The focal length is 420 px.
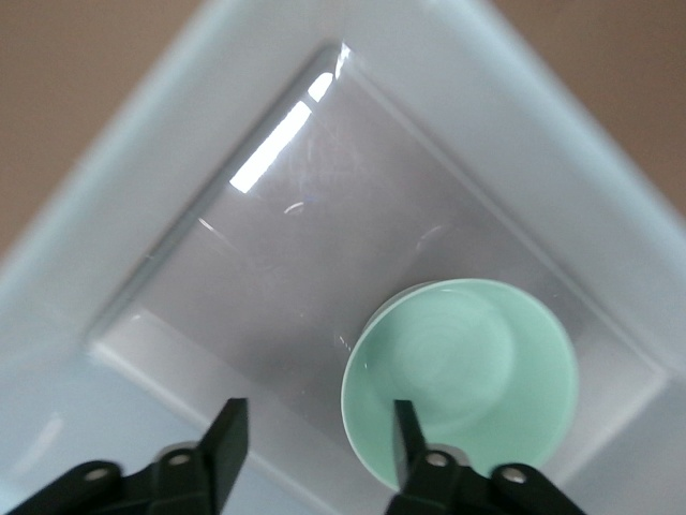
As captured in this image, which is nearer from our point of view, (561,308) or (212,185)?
(212,185)

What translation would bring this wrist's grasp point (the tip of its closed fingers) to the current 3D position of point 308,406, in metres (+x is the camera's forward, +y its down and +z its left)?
(0.089, 0.026, 0.013)

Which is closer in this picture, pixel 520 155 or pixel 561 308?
pixel 520 155

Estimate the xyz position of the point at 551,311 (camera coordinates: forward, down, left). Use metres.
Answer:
(0.251, 0.030, -0.125)

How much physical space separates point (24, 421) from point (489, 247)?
281 mm

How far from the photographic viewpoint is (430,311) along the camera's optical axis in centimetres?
24.3

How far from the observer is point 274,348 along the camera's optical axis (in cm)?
24.5

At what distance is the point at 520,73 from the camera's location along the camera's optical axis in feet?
0.426

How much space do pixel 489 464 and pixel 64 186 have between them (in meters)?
0.286

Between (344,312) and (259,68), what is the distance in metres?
0.135

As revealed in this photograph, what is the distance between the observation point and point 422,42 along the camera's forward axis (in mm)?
158

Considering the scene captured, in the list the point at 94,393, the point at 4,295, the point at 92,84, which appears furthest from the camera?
the point at 94,393

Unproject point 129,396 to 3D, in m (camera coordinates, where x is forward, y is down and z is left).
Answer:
(0.243, 0.079, 0.128)

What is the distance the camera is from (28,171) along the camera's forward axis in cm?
22.0

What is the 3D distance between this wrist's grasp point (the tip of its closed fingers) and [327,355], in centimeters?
8.4

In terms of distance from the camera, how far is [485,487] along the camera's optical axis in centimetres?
10.8

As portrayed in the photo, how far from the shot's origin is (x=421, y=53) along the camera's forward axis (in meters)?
0.166

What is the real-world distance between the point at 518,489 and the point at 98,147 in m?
0.241

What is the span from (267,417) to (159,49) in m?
0.214

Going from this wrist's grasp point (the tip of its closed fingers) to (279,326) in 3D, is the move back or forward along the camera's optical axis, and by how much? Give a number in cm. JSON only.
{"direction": "forward", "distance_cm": 7.9}

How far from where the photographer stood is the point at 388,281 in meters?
0.241

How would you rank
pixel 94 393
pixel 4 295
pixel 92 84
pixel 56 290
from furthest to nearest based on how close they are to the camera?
pixel 94 393
pixel 92 84
pixel 56 290
pixel 4 295

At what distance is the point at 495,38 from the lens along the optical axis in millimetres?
128

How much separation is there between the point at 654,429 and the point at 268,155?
297 millimetres

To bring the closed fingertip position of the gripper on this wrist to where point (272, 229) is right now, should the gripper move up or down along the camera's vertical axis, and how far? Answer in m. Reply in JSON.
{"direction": "up", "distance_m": 0.081}

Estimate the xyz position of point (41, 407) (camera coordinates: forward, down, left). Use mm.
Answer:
(232, 82, 172)

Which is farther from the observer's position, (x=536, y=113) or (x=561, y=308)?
(x=561, y=308)
